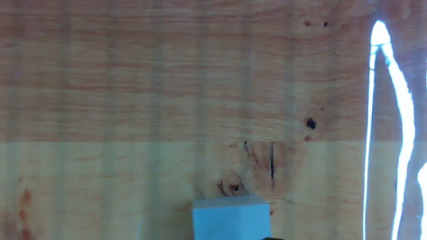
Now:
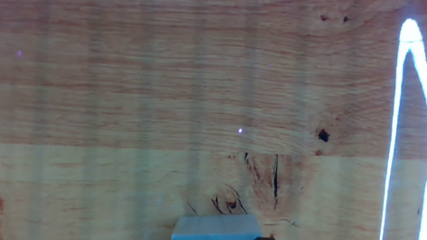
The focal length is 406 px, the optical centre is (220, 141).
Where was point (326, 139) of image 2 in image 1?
[313, 127]
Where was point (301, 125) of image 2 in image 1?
[292, 116]
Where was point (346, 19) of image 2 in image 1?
[326, 24]
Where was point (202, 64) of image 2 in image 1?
[205, 66]
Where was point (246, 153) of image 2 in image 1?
[246, 142]
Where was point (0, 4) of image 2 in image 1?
[23, 18]
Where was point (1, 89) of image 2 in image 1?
[26, 93]
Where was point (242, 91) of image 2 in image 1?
[240, 88]
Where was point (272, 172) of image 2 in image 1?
[268, 157]
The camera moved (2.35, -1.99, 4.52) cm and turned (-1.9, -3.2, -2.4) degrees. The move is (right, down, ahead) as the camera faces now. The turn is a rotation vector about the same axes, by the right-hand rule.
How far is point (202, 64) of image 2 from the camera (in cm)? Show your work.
Match in image 1: (205, 66)
Lens distortion: small
With the camera's turn undone = (205, 66) rotated by (1.9, 3.2, 2.4) degrees = (231, 52)
Parallax in x = 231 - 202 = 29 px
Pixels from centre = 231 - 220 = 11 px
Depth = (focal length * move right - pixels from centre * move ahead) / parallax = (406 * 2.35 - 11 * 4.52) / 29 = (954.1 - 49.72) / 29 = 904.38 / 29 = 31.2 cm
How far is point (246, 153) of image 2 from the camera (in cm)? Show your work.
Match in image 1: (246, 142)
Lens distortion: small
With the camera's turn undone = (246, 142) rotated by (1.9, 3.2, 2.4) degrees = (269, 130)
Parallax in x = 269 - 246 = 23 px
Pixels from centre = 269 - 220 = 49 px
Depth = (focal length * move right - pixels from centre * move ahead) / parallax = (406 * 2.35 - 49 * 4.52) / 23 = (954.1 - 221.48) / 23 = 732.62 / 23 = 31.9 cm
